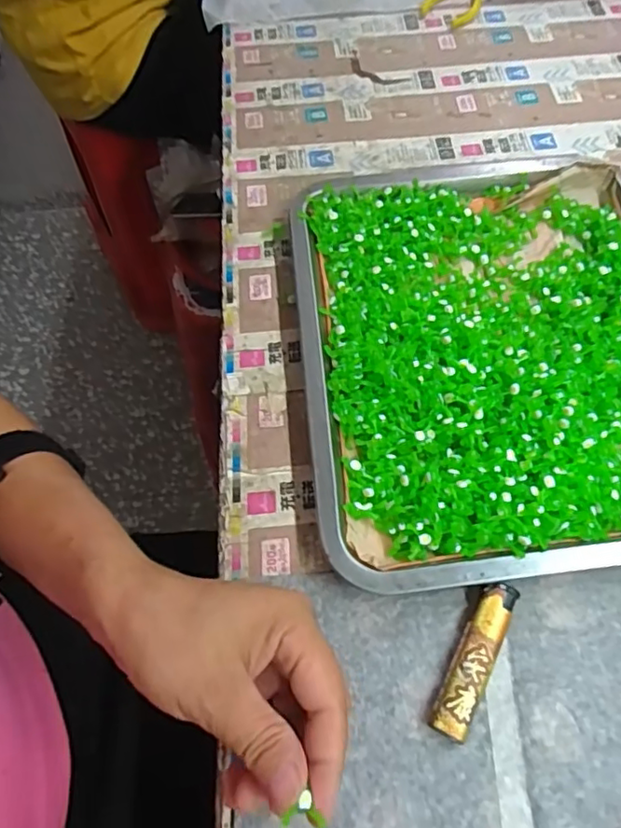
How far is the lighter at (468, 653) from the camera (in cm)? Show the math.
Edges: (504, 584), (443, 735)
Real size ≈ 8.4 cm
Size in pixels = √((504 − 443)² + (735 − 584)²) = 163 px
Focal length ≈ 580 px
Distance from the camera = focal length × real size / size in pixels = 580 × 8.4 / 163 = 29.9 cm
